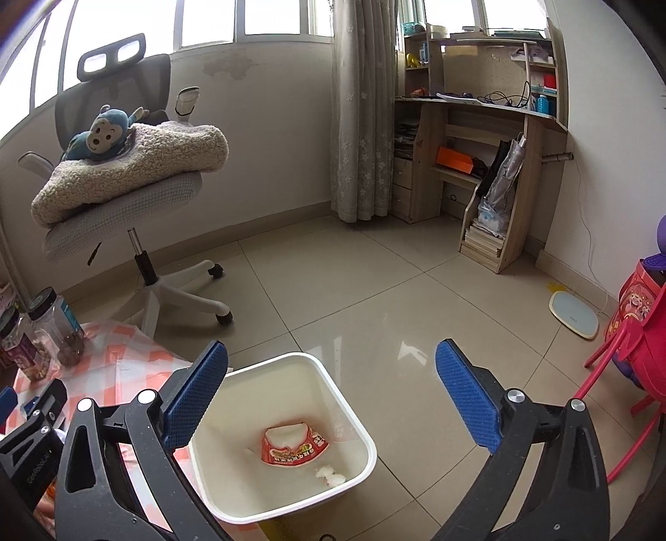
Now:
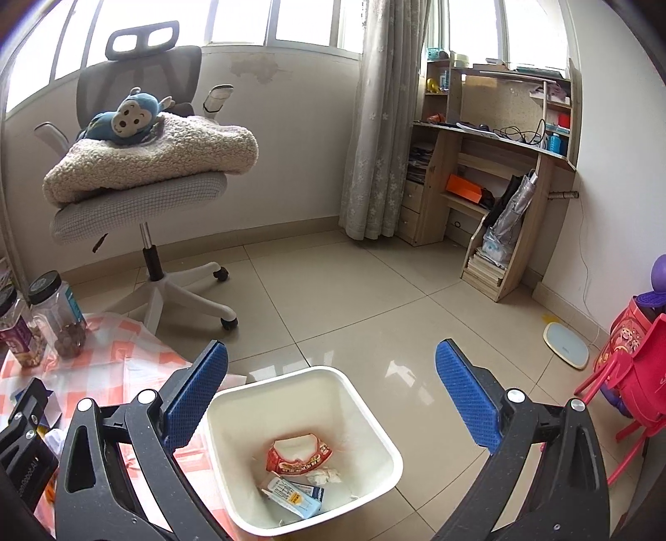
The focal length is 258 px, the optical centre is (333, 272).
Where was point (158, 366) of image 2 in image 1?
[147, 363]
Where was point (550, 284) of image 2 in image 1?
[552, 251]
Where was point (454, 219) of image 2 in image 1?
[449, 193]
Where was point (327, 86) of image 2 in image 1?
[303, 73]
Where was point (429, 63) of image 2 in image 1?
[406, 38]
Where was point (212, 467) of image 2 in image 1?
[190, 457]
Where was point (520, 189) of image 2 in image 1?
[510, 155]
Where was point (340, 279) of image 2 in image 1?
[334, 264]
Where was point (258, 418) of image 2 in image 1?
[243, 408]
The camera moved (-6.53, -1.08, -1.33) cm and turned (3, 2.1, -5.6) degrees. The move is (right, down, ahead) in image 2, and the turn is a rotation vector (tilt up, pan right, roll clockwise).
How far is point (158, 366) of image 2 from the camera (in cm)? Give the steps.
Same point in image 1: (147, 363)
Lens distortion: too large to triangulate
Depth by eye ≈ 34.9 cm
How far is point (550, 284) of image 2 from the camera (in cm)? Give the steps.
Same point in image 1: (552, 251)
Lens distortion: too large to triangulate
Depth by eye ≈ 94.8 cm
